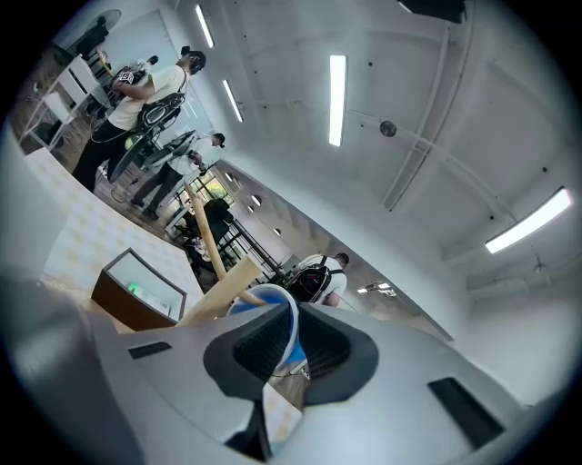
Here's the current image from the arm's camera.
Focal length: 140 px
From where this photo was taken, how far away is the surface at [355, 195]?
~273.8 cm

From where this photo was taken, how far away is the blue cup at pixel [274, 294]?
~12.4 cm

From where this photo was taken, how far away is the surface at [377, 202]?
~261.1 cm

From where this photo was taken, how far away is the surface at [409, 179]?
~177.1 cm

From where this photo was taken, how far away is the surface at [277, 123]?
~319.4 cm

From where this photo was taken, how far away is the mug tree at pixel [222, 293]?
~10.8 cm

